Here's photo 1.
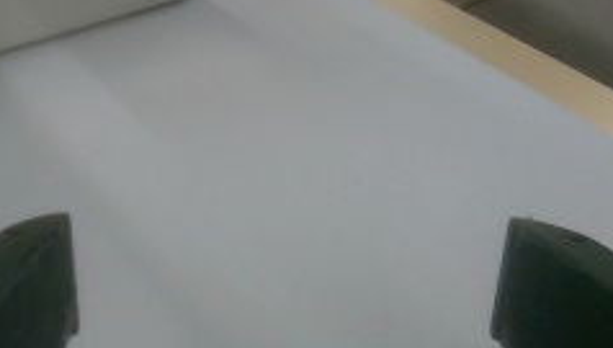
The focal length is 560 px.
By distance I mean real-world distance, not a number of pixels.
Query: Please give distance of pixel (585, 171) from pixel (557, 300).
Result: 283 millimeters.
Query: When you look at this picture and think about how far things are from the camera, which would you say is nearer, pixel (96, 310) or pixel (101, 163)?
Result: Pixel (96, 310).
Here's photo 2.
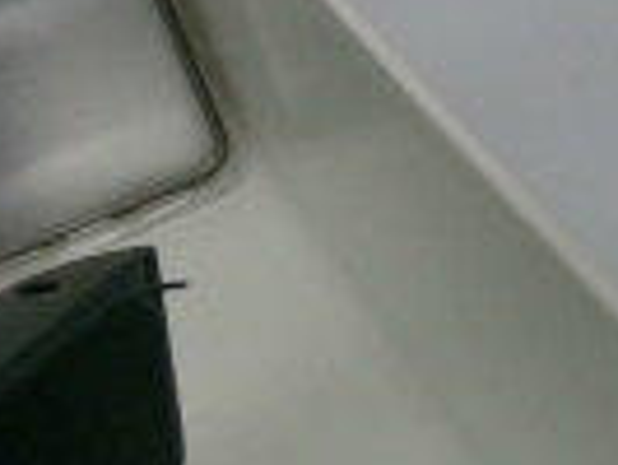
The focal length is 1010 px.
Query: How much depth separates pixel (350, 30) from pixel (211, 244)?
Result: 99 millimeters.
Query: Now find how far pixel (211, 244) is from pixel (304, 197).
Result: 28 millimeters.
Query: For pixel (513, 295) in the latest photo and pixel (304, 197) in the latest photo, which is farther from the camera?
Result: Pixel (304, 197) in the latest photo.
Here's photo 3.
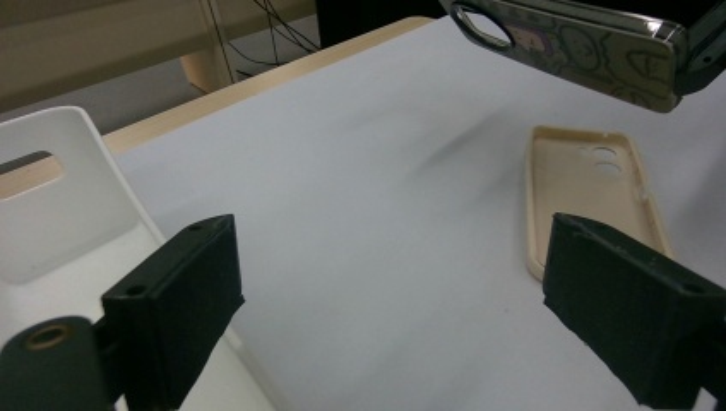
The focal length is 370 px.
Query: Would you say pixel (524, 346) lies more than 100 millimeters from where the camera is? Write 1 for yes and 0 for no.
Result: 1
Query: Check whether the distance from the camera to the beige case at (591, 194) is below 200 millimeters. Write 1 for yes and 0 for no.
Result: 0
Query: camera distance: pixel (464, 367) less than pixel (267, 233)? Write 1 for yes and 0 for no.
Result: 1
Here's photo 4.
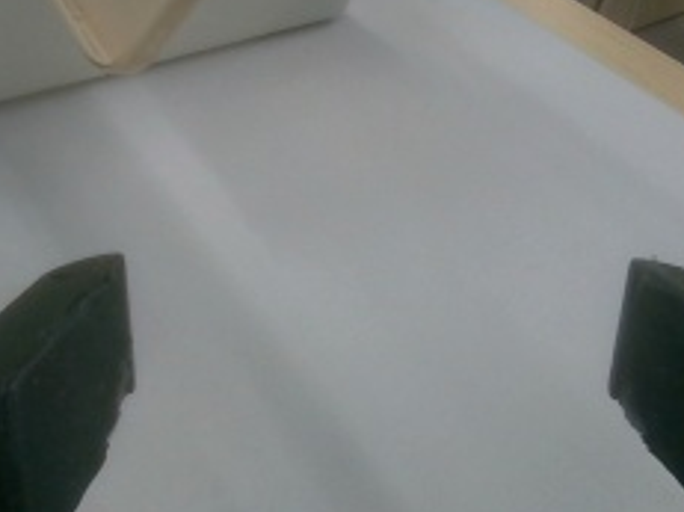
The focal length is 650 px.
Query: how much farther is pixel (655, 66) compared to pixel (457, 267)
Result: 174 millimeters.
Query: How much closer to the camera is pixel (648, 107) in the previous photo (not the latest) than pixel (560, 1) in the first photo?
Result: 2056 millimeters.
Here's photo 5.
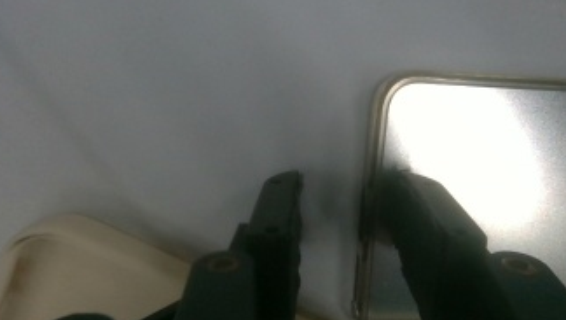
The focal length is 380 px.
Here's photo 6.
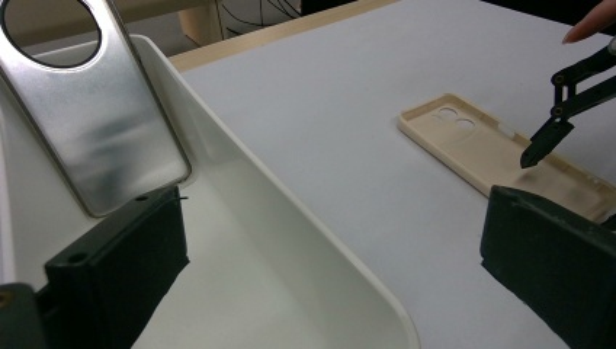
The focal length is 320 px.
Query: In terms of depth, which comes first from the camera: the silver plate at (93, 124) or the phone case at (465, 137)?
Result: The silver plate.
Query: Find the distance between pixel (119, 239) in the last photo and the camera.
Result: 66 millimeters.
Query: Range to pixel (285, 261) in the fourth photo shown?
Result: 266 millimeters.
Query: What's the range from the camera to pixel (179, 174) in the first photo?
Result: 285 millimeters.
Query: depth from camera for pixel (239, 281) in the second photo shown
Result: 257 millimeters.
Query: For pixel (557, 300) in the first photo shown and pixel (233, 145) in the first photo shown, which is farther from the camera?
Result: Pixel (233, 145) in the first photo shown.
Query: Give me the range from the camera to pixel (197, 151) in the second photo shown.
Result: 275 millimeters.
